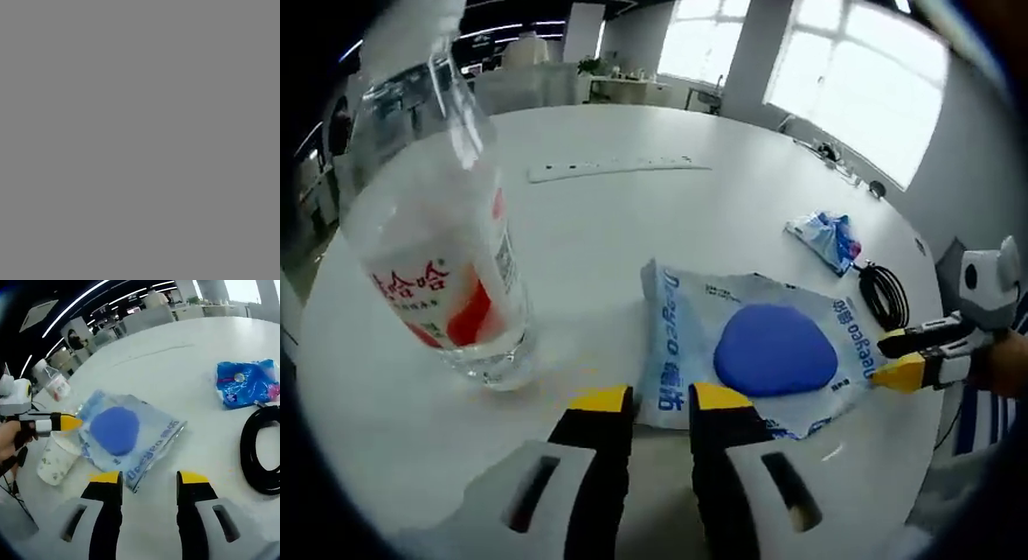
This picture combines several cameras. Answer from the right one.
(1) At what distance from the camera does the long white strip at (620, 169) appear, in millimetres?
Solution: About 317 millimetres.
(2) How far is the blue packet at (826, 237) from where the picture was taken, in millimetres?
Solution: Close to 256 millimetres.
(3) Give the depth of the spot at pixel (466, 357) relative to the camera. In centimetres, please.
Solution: Estimated at 7.1 centimetres.
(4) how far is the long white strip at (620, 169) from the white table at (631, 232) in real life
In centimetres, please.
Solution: The distance is about 14.3 centimetres.
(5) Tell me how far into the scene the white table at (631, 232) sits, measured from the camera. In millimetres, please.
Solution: Approximately 227 millimetres.
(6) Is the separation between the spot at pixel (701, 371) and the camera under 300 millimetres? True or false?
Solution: true
